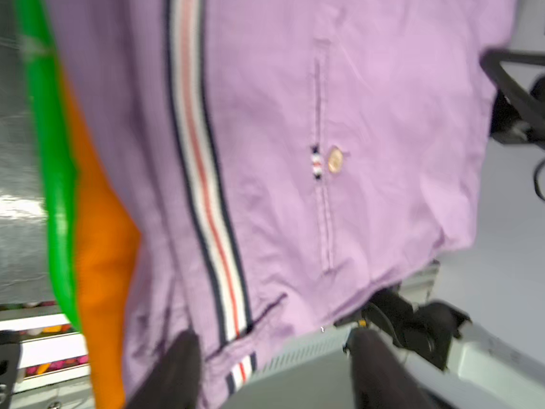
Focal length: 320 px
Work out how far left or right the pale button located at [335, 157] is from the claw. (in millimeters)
right by 45 millimeters
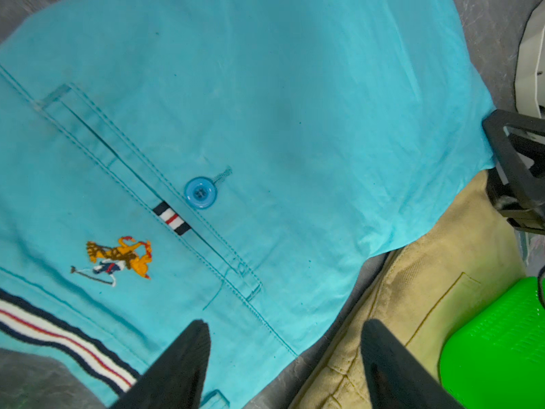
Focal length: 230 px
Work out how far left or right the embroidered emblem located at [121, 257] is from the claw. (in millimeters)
left by 81 millimeters
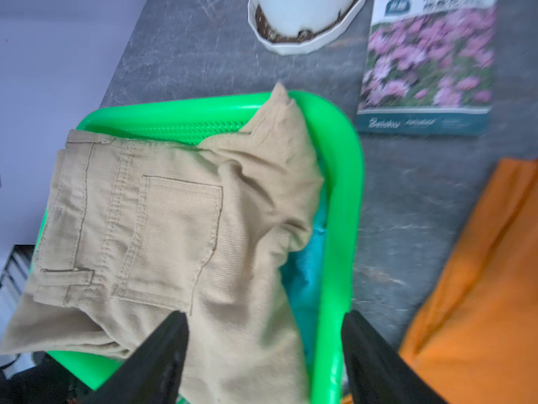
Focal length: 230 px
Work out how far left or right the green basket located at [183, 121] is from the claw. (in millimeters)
left by 82 millimeters
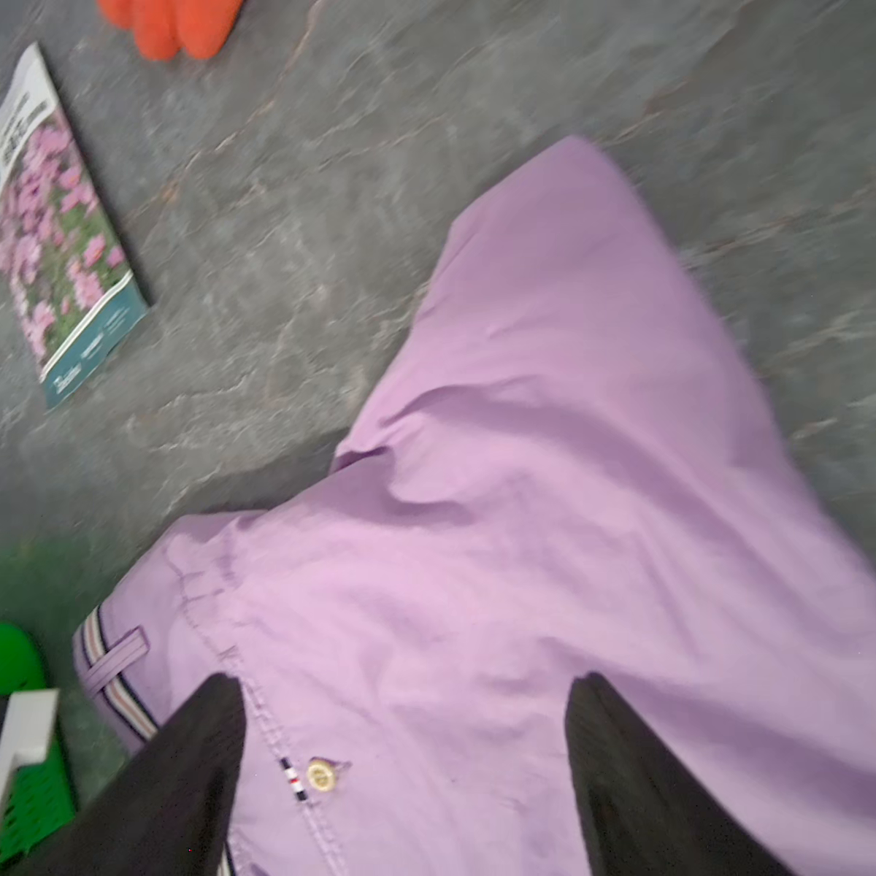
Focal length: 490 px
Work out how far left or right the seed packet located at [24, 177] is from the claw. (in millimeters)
left by 222 millimeters
